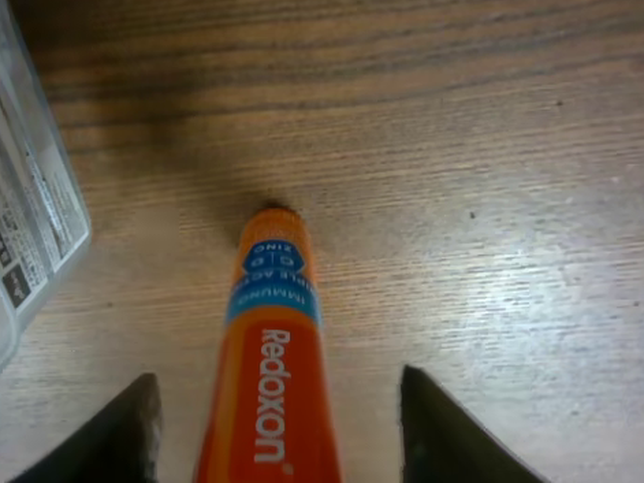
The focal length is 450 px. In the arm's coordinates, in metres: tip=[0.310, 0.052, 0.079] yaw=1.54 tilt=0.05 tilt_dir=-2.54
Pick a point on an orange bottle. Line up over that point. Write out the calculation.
Orange bottle: pixel (271, 442)
Where the gripper would land: (261, 398)
Offset right in the image: about 0.002 m
Offset up in the image: about 0.005 m (measured in the arm's xy plane; from this camera angle, the point appears below the landing spot)
Image right, in the arm's axes = (cos(yaw), sin(yaw)) = (cos(1.54), sin(1.54)) = (0.031, 1.000)
Image up, in the arm's axes = (-sin(yaw), cos(yaw)) = (-1.000, 0.031)
Move = offset right * image right + offset up * image up = 0.002 * (0.031, 1.000) + 0.005 * (-1.000, 0.031) = (-0.005, 0.002) m
New position = tip + move = (0.310, 0.052) + (-0.005, 0.002) = (0.305, 0.054) m
Length of the move = sqrt((-0.005)^2 + 0.002^2) = 0.005 m
Lined up before moving (within 0.02 m)? 0.005 < 0.02, so yes
